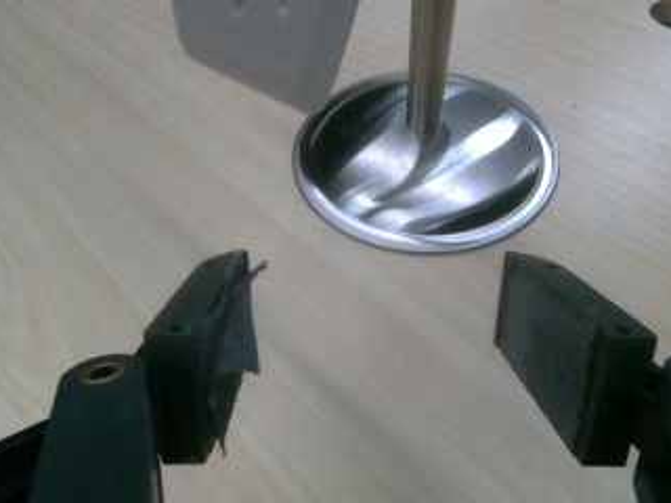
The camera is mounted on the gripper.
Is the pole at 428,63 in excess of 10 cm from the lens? yes
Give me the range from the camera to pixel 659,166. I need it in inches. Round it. approximately 9 in
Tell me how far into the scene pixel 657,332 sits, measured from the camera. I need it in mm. approximately 190 mm
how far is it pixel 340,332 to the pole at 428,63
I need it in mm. approximately 132 mm
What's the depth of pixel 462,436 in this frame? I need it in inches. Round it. approximately 7 in
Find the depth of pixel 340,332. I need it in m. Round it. approximately 0.20 m
